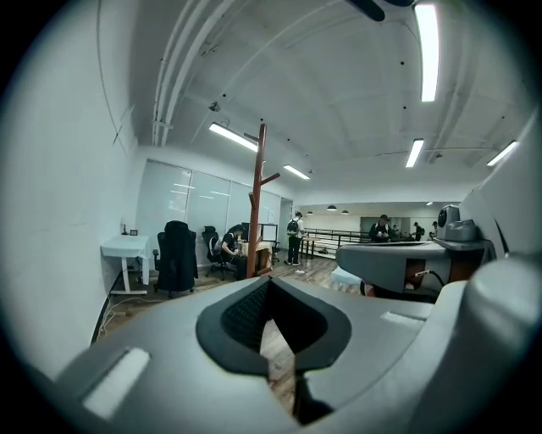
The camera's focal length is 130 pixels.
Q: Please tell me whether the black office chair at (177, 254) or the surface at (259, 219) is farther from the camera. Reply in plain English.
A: The surface at (259, 219) lies farther out.
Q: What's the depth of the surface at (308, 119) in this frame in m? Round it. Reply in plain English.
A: Looks like 2.6 metres.
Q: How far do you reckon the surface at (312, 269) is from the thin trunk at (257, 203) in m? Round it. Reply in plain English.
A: Close to 3.6 metres.
